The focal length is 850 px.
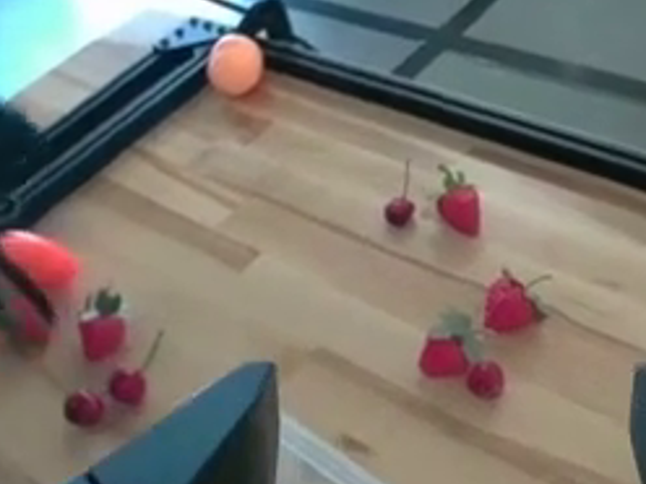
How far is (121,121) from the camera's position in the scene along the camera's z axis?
80.1 cm

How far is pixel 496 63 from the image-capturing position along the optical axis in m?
2.264

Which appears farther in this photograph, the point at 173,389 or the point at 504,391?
the point at 173,389

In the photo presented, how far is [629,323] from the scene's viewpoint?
20.93 inches

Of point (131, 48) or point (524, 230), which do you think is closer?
point (524, 230)

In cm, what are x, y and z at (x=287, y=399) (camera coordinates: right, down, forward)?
(-2.2, 10.2, 55.6)

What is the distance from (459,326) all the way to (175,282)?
0.233m

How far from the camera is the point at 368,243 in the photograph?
63.9 cm

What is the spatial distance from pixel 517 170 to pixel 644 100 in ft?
5.065

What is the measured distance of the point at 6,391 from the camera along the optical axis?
619mm

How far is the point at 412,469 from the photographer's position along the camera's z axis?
498 millimetres

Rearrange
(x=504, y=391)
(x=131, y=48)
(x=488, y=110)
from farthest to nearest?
1. (x=131, y=48)
2. (x=488, y=110)
3. (x=504, y=391)

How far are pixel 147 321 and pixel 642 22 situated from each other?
2014 millimetres

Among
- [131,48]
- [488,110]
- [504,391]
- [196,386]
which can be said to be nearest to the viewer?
[504,391]

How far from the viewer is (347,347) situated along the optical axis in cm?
57.4

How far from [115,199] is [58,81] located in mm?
218

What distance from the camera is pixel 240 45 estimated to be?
79.7cm

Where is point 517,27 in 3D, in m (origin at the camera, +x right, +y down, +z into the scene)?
(0.549, -0.605, 2.362)

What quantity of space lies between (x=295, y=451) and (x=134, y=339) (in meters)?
0.214

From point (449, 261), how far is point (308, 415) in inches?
6.00

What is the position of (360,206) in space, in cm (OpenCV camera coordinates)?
(3.1, -2.8, 66.9)

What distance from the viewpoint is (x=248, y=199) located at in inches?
27.80

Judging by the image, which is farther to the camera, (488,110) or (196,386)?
(488,110)
